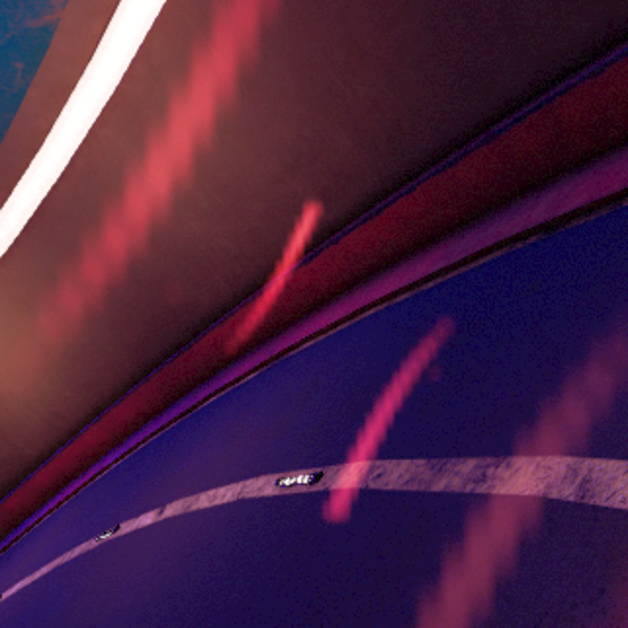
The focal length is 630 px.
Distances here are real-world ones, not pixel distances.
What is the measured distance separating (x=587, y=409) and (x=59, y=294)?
1972 centimetres

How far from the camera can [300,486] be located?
30.6 ft

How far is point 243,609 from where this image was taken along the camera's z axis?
304 inches

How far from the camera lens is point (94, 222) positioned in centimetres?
1956

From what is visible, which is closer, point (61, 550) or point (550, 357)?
point (550, 357)

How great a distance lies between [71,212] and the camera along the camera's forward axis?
1967 cm

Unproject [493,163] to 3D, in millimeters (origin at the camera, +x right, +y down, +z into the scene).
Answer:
(3367, -2782, 11747)

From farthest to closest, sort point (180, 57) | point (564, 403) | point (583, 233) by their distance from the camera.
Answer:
point (180, 57) → point (583, 233) → point (564, 403)

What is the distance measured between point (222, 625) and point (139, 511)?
25.3ft

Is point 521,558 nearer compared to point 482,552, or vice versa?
point 521,558

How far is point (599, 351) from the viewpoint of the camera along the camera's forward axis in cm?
649

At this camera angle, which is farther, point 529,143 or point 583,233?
point 529,143

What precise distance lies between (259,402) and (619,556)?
1080cm

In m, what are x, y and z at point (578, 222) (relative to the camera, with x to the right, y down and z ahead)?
(3.96, -1.36, 9.37)

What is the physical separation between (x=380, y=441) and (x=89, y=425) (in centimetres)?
1859

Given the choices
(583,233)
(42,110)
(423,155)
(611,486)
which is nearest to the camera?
(611,486)

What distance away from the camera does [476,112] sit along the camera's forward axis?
1191cm

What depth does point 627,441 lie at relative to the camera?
5225mm

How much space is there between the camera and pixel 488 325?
888cm

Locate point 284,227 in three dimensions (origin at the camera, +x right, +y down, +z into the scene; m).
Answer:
(-0.76, -2.23, 16.62)

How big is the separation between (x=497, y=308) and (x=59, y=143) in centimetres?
1473

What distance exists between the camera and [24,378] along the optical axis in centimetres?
2443

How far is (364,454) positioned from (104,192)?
44.0 feet
